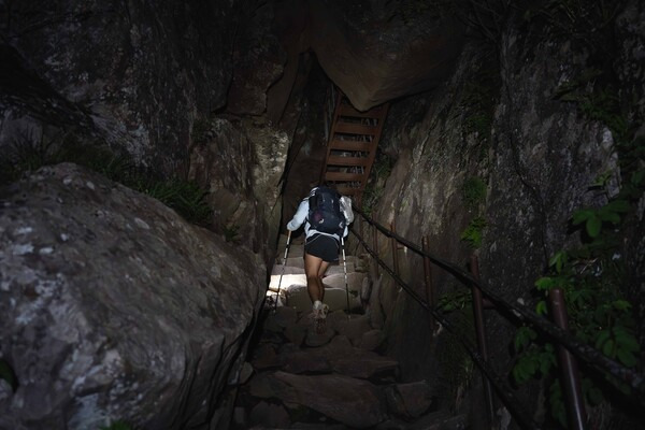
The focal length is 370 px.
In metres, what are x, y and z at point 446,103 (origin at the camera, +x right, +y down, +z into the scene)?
(2.25, -2.02, 6.67)

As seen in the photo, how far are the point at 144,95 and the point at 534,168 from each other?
4717mm

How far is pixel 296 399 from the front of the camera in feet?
13.4

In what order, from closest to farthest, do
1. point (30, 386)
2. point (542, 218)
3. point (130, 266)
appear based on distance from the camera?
1. point (30, 386)
2. point (130, 266)
3. point (542, 218)

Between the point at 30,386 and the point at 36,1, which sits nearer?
the point at 30,386

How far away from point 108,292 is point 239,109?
266 inches

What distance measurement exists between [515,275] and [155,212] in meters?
3.49

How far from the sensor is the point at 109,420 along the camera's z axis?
202 cm

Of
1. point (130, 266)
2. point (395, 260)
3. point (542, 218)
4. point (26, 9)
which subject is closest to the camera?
point (130, 266)

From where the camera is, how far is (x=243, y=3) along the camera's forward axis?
26.5ft

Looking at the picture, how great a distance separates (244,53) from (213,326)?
23.4 ft

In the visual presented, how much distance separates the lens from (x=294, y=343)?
234 inches

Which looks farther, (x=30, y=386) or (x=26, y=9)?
(x=26, y=9)

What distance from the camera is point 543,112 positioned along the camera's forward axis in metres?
3.81

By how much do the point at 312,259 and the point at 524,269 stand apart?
3779 millimetres

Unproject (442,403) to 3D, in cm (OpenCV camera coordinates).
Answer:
(135, 213, 414)

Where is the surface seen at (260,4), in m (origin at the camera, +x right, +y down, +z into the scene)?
(-1.42, -4.84, 8.46)

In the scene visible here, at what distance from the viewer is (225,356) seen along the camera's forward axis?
3.05 meters

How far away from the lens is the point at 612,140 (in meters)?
2.88

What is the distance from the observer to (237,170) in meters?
6.54

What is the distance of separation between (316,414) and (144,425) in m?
2.27

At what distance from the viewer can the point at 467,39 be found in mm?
6473

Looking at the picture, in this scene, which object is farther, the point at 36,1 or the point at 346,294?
the point at 346,294
